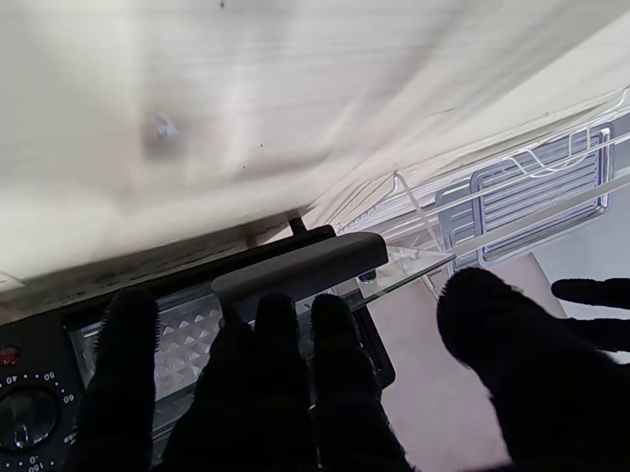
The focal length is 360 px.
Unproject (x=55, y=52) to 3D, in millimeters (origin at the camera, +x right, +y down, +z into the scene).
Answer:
(-58, -41, 76)

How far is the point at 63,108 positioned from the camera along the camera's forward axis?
9.4 centimetres

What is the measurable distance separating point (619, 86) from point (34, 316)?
24.55 inches

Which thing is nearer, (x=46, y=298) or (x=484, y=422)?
(x=46, y=298)

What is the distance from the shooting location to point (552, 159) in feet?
1.60

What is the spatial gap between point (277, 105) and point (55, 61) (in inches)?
3.11

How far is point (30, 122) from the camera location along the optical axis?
3.66 inches

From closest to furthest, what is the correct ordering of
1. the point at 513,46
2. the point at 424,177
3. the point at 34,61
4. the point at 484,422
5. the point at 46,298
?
the point at 34,61 < the point at 513,46 < the point at 46,298 < the point at 424,177 < the point at 484,422

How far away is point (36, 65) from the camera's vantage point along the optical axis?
0.253ft

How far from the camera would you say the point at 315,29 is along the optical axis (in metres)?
0.11

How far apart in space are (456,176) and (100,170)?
45.5 centimetres

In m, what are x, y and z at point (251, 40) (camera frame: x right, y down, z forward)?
(-0.018, -0.055, 0.099)

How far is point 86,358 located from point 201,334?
0.08 metres

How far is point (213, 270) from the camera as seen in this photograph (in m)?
0.30

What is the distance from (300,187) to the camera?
28.3 centimetres

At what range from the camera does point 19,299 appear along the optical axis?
0.821 ft

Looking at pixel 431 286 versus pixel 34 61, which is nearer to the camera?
pixel 34 61

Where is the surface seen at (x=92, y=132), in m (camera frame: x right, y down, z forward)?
(-0.071, -0.033, 0.109)

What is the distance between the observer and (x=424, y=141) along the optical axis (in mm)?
304

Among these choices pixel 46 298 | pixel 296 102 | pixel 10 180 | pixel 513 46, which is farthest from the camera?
pixel 46 298

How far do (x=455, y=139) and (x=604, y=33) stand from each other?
0.13 metres

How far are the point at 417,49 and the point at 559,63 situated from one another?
161 millimetres

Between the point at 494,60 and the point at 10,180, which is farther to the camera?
the point at 494,60
